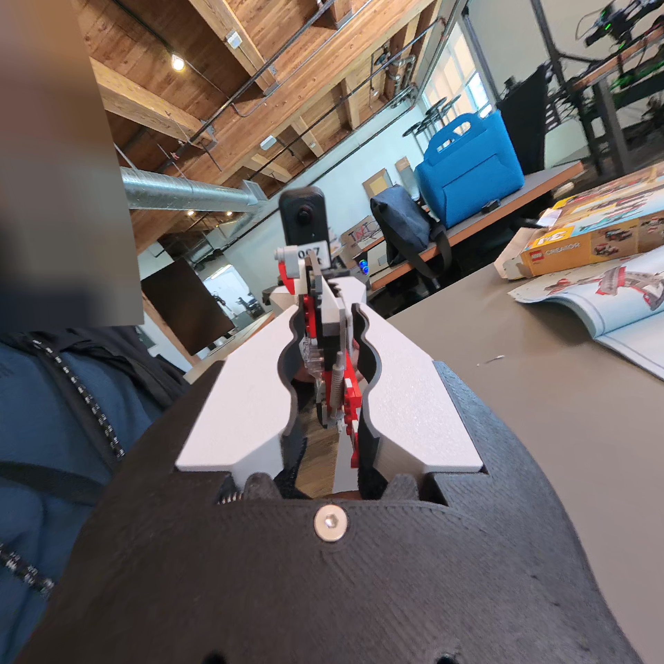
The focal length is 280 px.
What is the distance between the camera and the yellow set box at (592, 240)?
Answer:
Around 35.0 centimeters.
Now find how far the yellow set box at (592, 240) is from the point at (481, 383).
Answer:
Around 24.4 centimeters.
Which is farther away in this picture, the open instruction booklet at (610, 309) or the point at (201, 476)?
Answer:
The open instruction booklet at (610, 309).
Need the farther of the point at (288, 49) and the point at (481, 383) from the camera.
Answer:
The point at (288, 49).
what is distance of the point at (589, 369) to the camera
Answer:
Around 24.2 centimeters.
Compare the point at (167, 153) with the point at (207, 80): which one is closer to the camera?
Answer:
The point at (207, 80).
